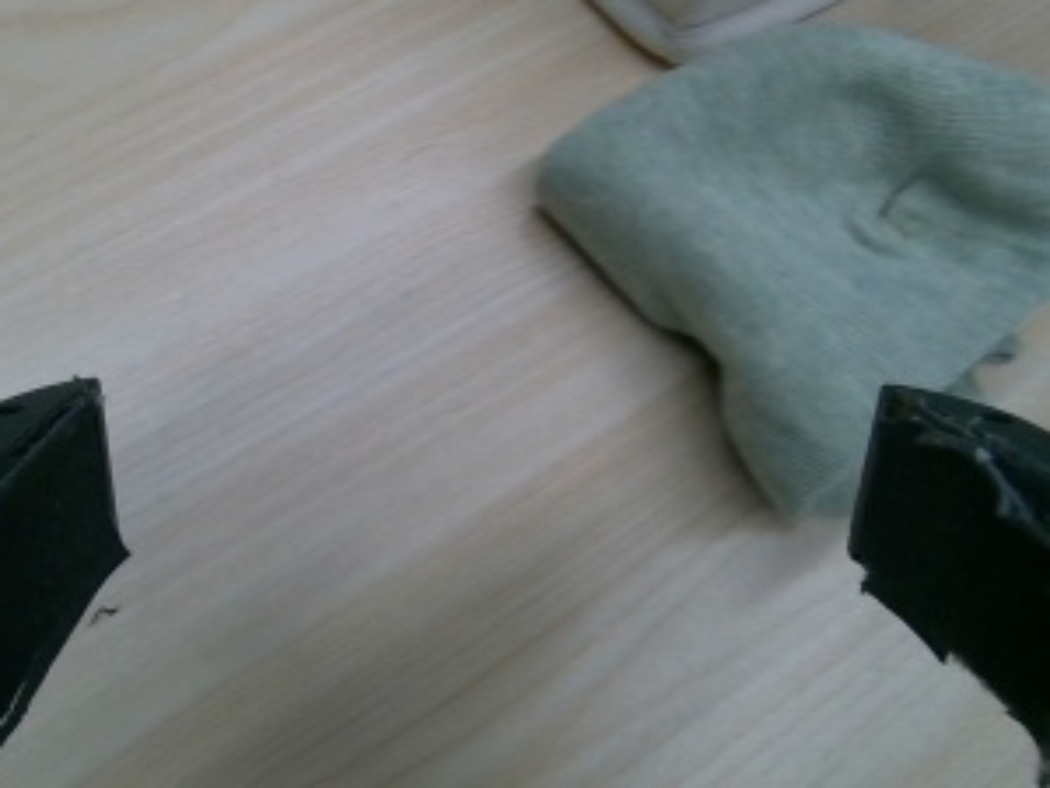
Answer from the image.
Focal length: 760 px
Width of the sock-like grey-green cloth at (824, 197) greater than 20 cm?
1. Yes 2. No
2
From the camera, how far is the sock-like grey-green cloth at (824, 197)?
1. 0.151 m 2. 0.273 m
1
